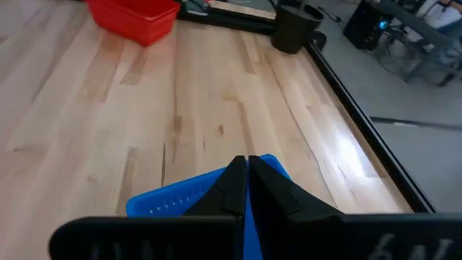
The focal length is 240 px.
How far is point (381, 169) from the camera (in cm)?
39.0
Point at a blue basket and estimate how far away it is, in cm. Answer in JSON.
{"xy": [166, 202], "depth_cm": 21.0}
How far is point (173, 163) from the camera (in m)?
0.304
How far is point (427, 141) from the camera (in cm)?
205.1
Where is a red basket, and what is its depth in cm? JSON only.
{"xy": [138, 19], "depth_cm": 43.8}
